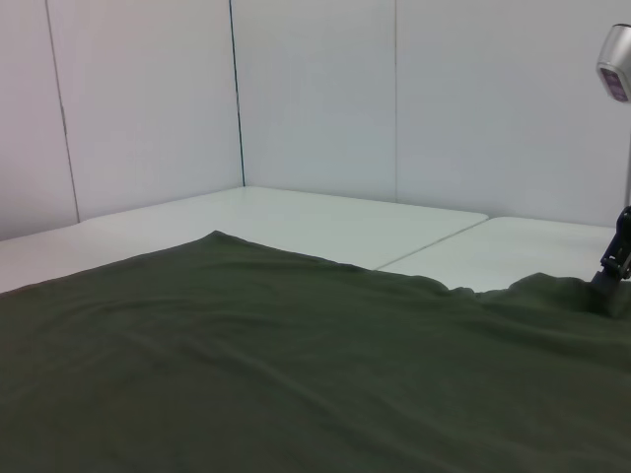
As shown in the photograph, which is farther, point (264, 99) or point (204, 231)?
point (264, 99)

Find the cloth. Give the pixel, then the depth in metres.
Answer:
(296, 373), 0.472 metres

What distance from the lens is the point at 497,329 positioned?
0.532 m

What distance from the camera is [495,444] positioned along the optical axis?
376 millimetres

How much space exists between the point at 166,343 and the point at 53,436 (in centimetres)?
14.4

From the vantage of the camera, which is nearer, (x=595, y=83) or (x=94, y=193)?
(x=595, y=83)

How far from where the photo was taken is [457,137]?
0.991 m

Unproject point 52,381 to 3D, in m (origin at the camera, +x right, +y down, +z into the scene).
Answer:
(-0.201, 0.112, 0.478)

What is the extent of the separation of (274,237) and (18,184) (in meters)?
0.423

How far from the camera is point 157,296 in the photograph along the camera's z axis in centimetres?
65.2

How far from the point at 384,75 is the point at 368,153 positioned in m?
0.141

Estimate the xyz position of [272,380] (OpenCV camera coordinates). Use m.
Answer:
(-0.028, 0.108, 0.463)

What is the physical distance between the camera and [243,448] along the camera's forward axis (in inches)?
15.00

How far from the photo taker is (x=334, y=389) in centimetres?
44.6

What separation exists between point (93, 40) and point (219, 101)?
0.919ft

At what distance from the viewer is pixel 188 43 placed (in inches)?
45.38

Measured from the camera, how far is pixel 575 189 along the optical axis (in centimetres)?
89.5

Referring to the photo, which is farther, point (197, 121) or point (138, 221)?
point (197, 121)
